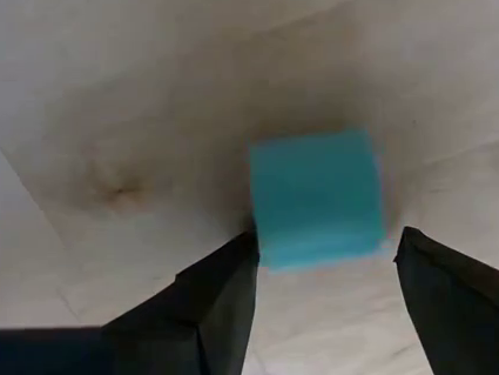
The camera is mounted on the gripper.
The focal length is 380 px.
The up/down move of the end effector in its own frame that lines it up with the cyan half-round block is 2.5 cm up.
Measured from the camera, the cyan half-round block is 9.0 cm away.
